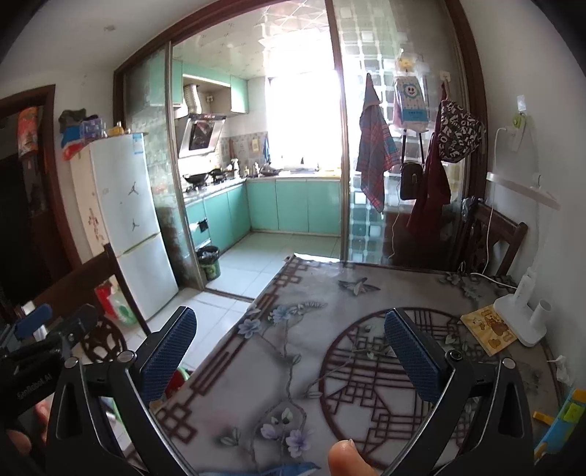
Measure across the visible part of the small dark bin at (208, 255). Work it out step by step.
Physical span ≈ 33.9 cm
Edges: (206, 245), (215, 278)
Span in the image = sqrt((215 - 206)^2 + (278 - 245)^2) = 34 px
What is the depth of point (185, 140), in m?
2.217
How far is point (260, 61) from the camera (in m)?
2.213
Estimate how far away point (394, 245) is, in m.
1.150
